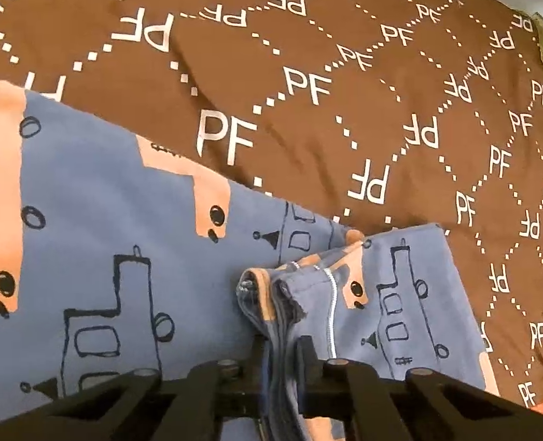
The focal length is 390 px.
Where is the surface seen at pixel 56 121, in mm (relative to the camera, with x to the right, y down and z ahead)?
(-87, -42, 137)

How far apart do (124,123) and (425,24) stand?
0.301m

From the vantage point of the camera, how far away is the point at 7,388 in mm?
95

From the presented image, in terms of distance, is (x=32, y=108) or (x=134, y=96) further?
(x=134, y=96)

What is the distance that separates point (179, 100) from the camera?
7.18 inches

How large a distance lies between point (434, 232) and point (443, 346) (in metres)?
0.071

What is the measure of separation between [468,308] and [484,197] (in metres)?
0.125

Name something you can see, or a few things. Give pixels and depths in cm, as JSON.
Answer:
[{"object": "pants", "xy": [70, 256], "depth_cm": 12.6}, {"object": "bed", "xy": [330, 49], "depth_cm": 25.6}]

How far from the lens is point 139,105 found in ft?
0.563

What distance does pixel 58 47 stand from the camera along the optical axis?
0.158 m

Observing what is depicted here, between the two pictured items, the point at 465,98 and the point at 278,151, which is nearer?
the point at 278,151

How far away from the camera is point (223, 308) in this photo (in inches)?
6.14

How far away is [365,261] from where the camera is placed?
0.200 m

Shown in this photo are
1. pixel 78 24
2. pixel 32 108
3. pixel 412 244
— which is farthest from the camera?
pixel 412 244

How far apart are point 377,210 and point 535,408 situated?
23.1 cm

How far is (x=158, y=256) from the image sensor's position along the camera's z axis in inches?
5.75

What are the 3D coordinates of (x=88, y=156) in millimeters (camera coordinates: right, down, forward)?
(-72, -26, 139)

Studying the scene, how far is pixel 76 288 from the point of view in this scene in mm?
123
